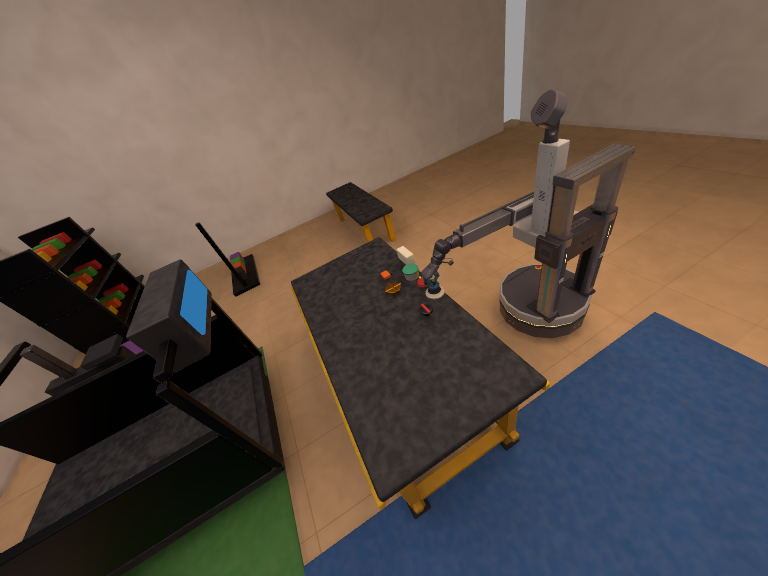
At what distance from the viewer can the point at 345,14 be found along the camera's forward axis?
12.167 ft

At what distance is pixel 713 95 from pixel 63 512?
7317 millimetres

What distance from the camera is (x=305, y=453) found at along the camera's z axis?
195.4 cm

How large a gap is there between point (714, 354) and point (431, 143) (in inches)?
186.79

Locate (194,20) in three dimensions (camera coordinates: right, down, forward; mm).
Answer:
(-2122, -2995, 3153)

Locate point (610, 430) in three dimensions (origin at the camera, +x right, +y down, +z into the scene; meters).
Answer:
(1.288, 0.810, 1.601)

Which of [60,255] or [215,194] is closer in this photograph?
[60,255]

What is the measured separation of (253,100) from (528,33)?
4849 millimetres

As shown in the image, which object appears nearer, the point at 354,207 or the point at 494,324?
the point at 494,324

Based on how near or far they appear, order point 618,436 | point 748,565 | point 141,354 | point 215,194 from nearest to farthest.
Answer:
point 748,565 < point 618,436 < point 141,354 < point 215,194

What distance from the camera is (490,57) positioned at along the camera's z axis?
4.86 meters

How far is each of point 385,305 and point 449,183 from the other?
11.547 feet

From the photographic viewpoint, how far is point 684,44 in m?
3.45

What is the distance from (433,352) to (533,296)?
120.0 cm

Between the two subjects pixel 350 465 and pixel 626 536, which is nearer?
pixel 626 536

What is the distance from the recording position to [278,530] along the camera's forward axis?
165.1cm

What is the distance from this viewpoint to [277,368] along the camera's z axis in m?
2.59

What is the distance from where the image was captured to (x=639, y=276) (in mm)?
2325

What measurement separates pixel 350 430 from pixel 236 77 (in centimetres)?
435.5

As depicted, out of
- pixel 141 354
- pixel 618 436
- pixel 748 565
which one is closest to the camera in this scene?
pixel 748 565

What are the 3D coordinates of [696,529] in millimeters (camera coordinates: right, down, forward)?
(1394, 1077, 1256)

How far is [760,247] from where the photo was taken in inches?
88.08

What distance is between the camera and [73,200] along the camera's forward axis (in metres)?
3.45
